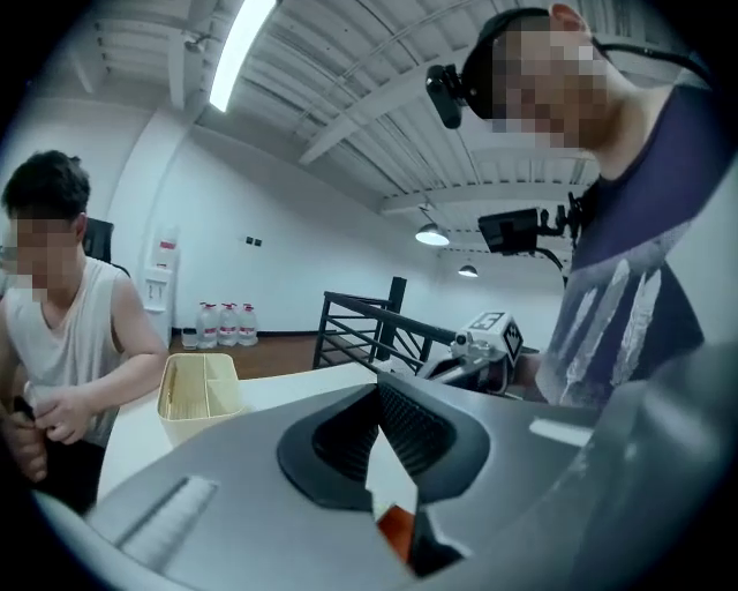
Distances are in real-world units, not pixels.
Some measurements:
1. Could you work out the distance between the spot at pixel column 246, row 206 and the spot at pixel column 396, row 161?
2.124 metres.
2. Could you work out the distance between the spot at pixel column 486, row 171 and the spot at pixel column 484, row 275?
2.143 metres.
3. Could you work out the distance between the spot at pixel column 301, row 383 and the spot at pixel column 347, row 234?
2.793 metres.
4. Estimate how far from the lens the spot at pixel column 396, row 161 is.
2.075 metres.
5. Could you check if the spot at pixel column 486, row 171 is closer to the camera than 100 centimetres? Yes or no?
No.
